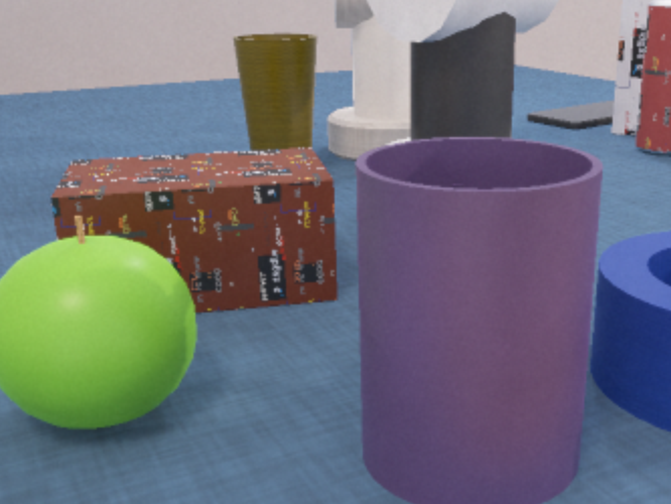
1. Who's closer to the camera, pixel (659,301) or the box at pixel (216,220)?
Pixel (659,301)
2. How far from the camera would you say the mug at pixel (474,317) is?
Approx. 25 cm
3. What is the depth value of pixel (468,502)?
Approx. 27 cm
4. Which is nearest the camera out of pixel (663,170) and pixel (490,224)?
Pixel (490,224)
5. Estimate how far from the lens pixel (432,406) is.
Approx. 26 cm
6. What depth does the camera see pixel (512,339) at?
Approx. 25 cm
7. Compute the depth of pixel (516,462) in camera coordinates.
Approx. 26 cm
